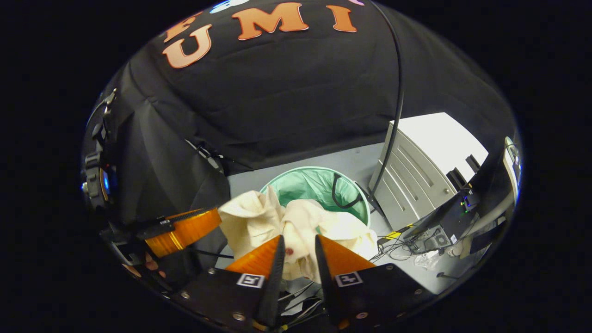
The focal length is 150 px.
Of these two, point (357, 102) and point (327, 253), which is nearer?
point (327, 253)

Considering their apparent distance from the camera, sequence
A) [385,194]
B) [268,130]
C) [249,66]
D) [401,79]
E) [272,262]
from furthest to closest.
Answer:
[268,130]
[385,194]
[249,66]
[401,79]
[272,262]

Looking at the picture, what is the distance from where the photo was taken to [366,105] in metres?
0.833

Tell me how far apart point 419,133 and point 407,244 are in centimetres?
75.2

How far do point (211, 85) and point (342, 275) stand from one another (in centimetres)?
94.1

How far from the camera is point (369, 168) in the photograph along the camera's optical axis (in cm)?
98.4

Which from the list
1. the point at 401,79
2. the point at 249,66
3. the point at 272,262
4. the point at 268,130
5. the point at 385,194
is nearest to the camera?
the point at 272,262

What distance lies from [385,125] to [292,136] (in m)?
0.758

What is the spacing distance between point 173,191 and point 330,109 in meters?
1.090

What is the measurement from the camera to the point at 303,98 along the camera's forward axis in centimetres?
76.2

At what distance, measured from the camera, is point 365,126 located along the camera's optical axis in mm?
976

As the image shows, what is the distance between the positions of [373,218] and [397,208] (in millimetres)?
232

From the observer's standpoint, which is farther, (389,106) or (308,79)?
(389,106)

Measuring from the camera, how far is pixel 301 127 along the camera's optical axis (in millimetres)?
920

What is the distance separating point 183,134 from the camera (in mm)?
719

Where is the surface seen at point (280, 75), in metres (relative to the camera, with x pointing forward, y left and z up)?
(0.633, 0.087, 0.569)

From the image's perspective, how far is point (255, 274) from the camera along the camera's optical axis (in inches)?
2.90

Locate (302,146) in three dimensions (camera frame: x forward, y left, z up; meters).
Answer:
(1.042, -0.038, 0.188)

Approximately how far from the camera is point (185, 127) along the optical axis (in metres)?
0.705

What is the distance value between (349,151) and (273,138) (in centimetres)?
59.7

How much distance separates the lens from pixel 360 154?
1069mm

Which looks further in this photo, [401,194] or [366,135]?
[366,135]

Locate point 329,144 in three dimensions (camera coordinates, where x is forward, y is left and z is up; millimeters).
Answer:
(1057, -240, 217)
